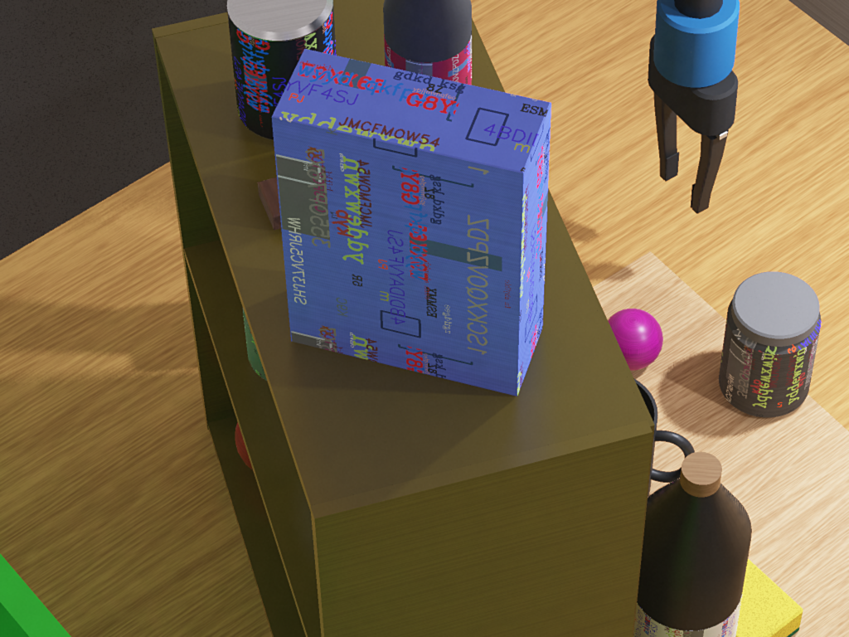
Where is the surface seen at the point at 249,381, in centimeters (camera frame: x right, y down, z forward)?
(-13.8, 5.0, 196.0)

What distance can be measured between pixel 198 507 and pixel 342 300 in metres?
0.615

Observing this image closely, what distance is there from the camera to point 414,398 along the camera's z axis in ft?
5.396

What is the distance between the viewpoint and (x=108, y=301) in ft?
7.681

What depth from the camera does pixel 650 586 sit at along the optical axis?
1.904 m

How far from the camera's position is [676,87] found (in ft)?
7.015

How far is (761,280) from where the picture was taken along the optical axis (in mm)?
2193

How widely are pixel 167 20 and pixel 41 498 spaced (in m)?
1.423

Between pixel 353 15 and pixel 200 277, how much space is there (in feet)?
0.925

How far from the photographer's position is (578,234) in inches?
93.95

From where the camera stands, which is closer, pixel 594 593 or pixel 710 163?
pixel 594 593

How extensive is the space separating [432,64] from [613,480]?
0.306m

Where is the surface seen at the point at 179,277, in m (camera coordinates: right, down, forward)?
(-0.233, -0.039, 2.359)

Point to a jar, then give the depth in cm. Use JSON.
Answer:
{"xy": [769, 344], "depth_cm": 216.2}

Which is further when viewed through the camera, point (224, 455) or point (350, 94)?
point (224, 455)

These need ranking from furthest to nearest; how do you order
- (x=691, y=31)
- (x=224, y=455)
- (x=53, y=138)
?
1. (x=53, y=138)
2. (x=224, y=455)
3. (x=691, y=31)

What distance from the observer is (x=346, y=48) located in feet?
6.068

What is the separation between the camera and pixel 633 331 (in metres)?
2.241

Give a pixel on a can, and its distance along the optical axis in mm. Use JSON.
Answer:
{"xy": [273, 51], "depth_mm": 1714}
